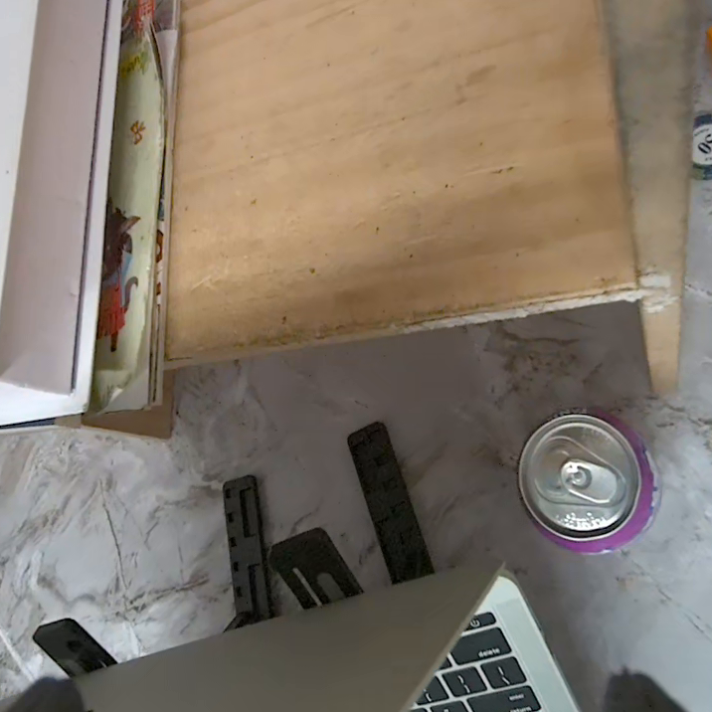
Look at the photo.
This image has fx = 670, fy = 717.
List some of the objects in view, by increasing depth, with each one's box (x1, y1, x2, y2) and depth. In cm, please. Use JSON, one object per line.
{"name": "purple soda can", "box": [518, 409, 659, 554], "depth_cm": 30.9}
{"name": "black plastic strip", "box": [32, 618, 117, 678], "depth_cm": 35.5}
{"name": "black plastic strip", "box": [348, 423, 435, 584], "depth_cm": 44.6}
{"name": "black plastic strip", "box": [223, 475, 276, 626], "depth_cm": 49.9}

